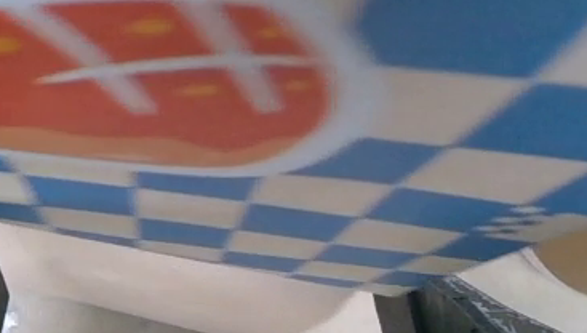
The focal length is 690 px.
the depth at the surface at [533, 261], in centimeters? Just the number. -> 23.6
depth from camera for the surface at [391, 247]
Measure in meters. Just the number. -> 0.088
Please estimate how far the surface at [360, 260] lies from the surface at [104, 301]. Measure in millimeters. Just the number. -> 130
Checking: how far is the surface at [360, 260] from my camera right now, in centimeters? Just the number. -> 9.4
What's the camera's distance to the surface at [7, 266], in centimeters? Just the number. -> 19.7
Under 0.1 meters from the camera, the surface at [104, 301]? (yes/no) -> no
